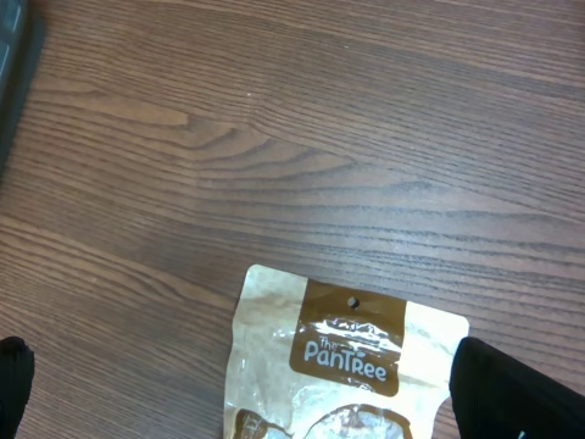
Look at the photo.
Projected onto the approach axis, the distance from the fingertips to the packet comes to 126mm.
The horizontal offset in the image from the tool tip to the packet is 71mm to the right.
